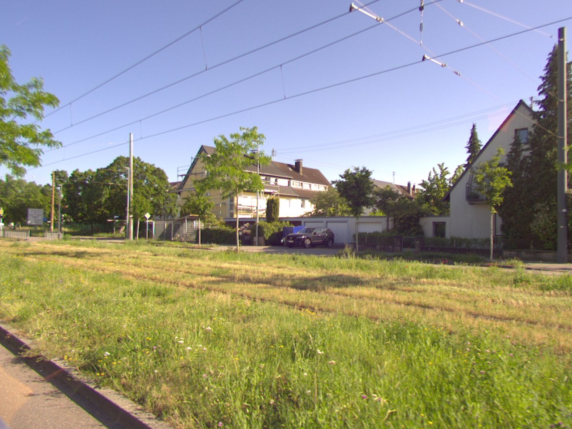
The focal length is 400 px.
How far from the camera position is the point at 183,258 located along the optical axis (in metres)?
18.8

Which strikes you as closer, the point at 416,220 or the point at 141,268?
the point at 141,268

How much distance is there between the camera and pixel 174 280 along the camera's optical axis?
415 inches

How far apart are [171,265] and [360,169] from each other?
466 inches

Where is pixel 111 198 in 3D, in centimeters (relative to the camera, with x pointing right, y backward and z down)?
(-2768, -6465, -251)

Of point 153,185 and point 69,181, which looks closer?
point 153,185

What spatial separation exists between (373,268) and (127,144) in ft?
124

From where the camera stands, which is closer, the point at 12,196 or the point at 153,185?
the point at 153,185

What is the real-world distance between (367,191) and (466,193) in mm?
8909

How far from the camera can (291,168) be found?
6395 cm

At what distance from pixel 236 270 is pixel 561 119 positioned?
1672 cm

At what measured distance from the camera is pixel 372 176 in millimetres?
22512

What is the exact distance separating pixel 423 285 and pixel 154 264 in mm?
10549

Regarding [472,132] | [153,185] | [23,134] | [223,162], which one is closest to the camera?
[23,134]

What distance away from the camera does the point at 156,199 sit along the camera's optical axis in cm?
6881

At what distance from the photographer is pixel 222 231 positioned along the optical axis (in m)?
36.7

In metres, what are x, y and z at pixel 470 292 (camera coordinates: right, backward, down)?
(4.13, -8.72, 1.69)

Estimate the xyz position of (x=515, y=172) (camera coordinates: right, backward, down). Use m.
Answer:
(12.61, -21.33, -2.23)

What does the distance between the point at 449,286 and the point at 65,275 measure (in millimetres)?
9699

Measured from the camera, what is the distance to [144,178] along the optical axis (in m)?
63.0

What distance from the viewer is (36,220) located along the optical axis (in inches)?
2649

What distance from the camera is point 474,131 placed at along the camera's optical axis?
47266mm

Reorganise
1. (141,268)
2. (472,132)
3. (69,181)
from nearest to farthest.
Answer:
1. (141,268)
2. (472,132)
3. (69,181)
